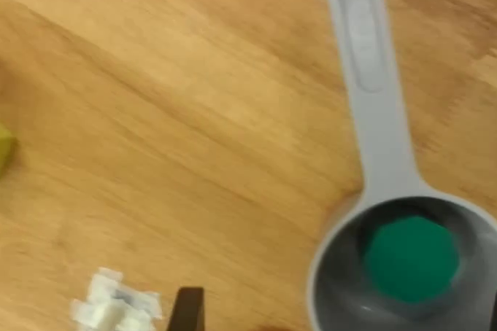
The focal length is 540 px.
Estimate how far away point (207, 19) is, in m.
0.249
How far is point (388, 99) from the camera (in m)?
0.195
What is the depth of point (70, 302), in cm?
29.6
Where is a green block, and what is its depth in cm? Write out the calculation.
Location: (411, 260)
Opposite edges: (369, 238), (452, 279)
Apparent size = sqrt((452 - 369)^2 + (279 - 238)^2) = 93 px
Actual size ≈ 4.2 cm
Distance from the camera = focal length * actual size / apparent size = 540 * 4.2 / 93 = 24.4 cm
